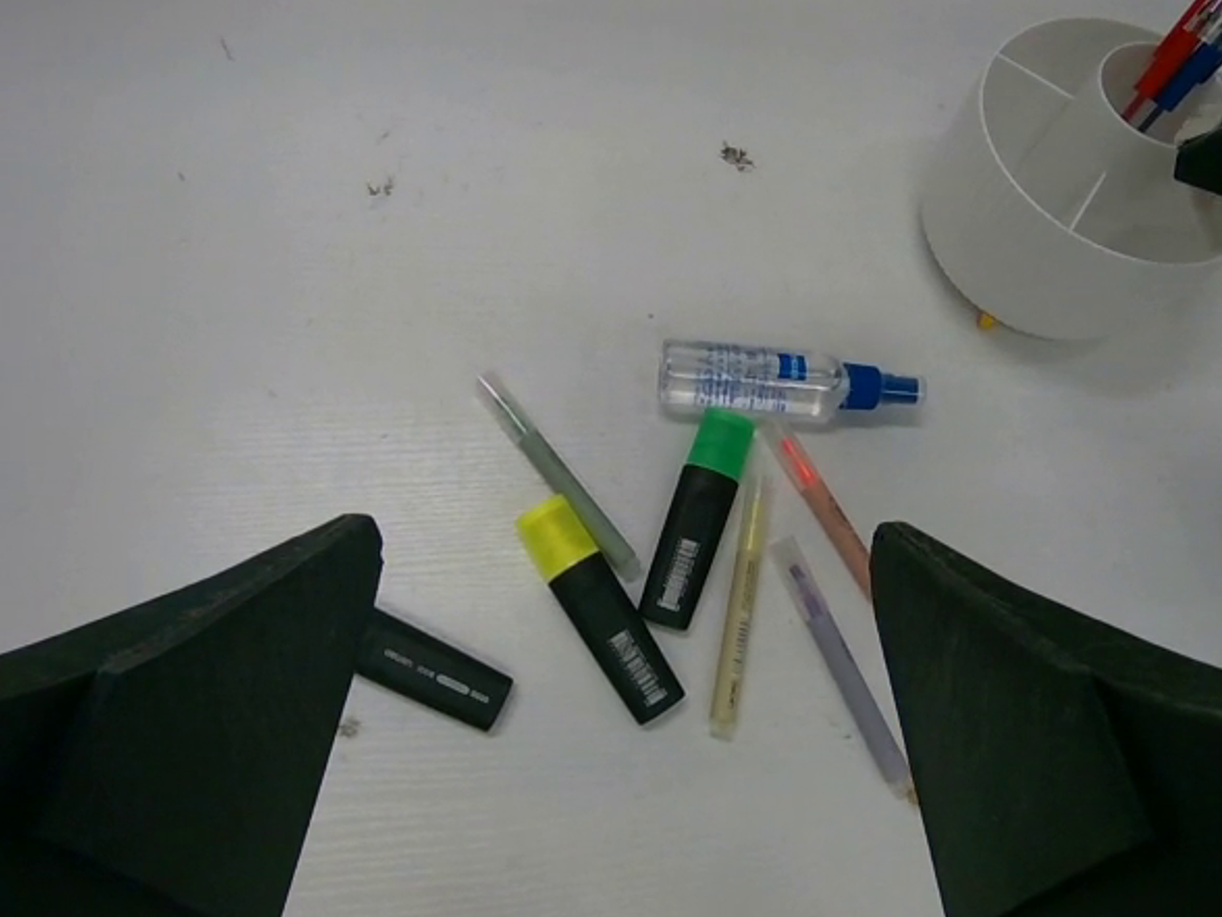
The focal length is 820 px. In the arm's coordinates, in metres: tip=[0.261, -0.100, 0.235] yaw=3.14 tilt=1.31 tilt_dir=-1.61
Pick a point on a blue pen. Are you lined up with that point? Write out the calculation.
Blue pen: at (1210, 55)
Spot straight below the gripper: (574, 688)
Gap right in the picture ≈ 0.265 m
Gap up in the picture ≈ 0.256 m
Picture right, in the arm's axes = (cos(yaw), sin(yaw)) = (cos(3.14), sin(3.14)) = (-1.000, 0.002)
Picture up, in the arm's axes = (-sin(yaw), cos(yaw)) = (-0.002, -1.000)
Move = gap right × picture right + gap up × picture up = 0.265 × (-1.000, 0.002) + 0.256 × (-0.002, -1.000) = (-0.266, -0.255) m
New position = tip + move = (0.261, -0.100) + (-0.266, -0.255) = (-0.005, -0.355) m
Length of the move = √((-0.266)² + (-0.255)²) = 0.368 m
Lined up (within 0.02 m)? 0.368 ≥ 0.02, so no
